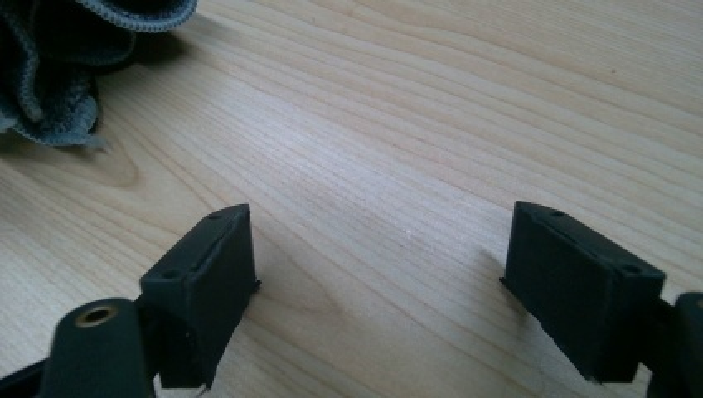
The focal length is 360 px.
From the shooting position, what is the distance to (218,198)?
11.9cm

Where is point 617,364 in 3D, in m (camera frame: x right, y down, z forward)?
(0.048, 0.030, 0.064)

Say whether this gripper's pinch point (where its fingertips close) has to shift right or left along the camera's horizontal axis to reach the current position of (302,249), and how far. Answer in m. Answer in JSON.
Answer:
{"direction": "left", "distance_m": 0.024}

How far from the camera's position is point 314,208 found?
117 mm

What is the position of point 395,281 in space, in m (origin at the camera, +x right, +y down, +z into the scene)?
(0.013, 0.024, 0.106)

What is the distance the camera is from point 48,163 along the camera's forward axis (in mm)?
125

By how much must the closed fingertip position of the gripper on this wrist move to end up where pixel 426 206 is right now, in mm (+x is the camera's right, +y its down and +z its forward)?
(16, -4, 5)

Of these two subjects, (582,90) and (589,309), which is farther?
(582,90)

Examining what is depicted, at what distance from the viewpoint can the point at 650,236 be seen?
0.370 feet

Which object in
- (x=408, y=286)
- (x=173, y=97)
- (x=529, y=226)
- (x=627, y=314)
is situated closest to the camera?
(x=627, y=314)

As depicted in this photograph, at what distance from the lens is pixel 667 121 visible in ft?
0.44

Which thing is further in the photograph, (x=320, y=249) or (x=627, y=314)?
(x=320, y=249)

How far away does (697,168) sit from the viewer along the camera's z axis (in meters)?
0.12

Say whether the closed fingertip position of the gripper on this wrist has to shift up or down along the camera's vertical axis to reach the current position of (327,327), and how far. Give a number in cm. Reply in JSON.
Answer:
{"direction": "down", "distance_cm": 2.9}

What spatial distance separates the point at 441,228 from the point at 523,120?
2.26 inches

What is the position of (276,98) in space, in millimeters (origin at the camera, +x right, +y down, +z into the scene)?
(-29, -39, 141)

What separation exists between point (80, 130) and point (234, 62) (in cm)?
6.2

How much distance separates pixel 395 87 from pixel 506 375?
0.11m

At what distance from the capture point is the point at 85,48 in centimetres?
14.0

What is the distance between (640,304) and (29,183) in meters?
0.17

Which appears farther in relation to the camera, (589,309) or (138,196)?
(138,196)

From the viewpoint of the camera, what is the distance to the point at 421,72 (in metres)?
0.15

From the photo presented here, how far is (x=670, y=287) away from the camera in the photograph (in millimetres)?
105

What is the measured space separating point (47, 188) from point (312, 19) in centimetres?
12.4

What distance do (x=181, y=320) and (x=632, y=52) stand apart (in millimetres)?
195

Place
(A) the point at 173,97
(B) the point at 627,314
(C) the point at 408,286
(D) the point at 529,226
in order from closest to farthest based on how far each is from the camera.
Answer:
(B) the point at 627,314 → (D) the point at 529,226 → (C) the point at 408,286 → (A) the point at 173,97

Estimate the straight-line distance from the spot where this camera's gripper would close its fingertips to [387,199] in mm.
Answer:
10
